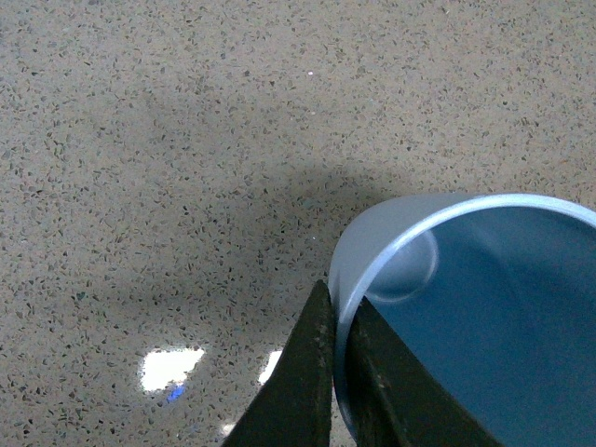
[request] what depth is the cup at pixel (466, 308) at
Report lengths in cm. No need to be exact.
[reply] 15
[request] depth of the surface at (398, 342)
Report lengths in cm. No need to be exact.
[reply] 8
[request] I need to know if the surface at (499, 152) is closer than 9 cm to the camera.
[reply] no
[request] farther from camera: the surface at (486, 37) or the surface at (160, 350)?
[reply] surface at (486, 37)
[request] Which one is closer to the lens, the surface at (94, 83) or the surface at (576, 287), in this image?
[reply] surface at (576, 287)
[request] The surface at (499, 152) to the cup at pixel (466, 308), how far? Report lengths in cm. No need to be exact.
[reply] 12
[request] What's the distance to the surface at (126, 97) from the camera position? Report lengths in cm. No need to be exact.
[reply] 19
